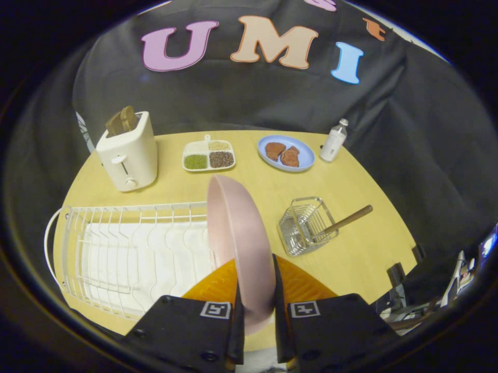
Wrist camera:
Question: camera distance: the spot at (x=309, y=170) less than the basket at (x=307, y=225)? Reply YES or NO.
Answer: NO

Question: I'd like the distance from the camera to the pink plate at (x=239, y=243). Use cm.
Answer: ~9.4cm

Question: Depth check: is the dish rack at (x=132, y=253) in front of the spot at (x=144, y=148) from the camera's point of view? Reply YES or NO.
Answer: YES

